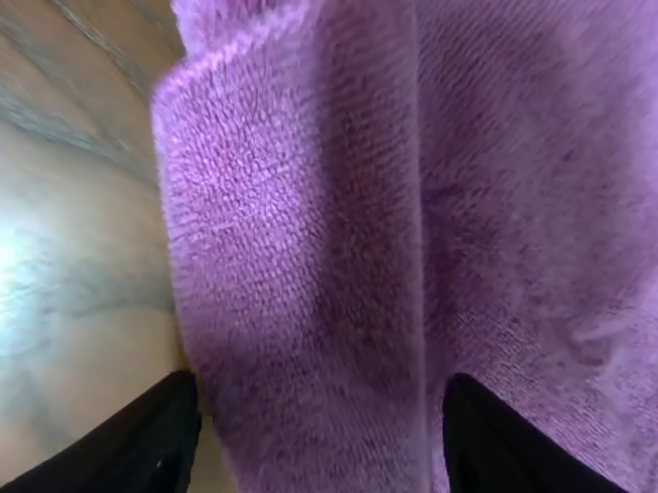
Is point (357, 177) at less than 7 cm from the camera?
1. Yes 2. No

2

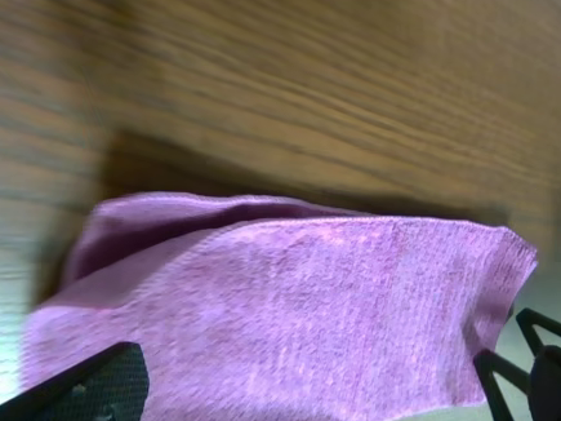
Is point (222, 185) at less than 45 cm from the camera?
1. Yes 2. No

1

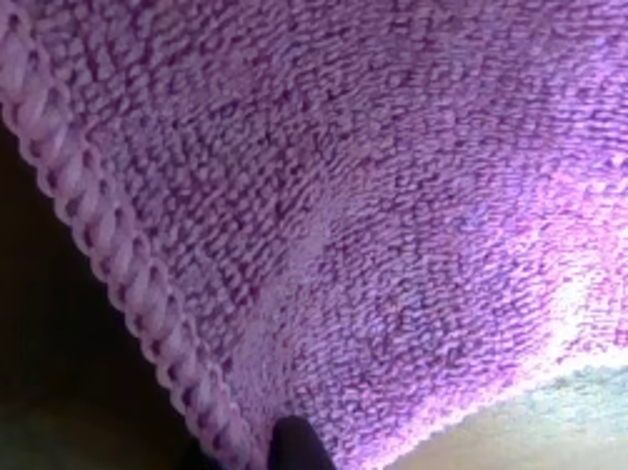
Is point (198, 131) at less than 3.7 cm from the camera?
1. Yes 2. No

2

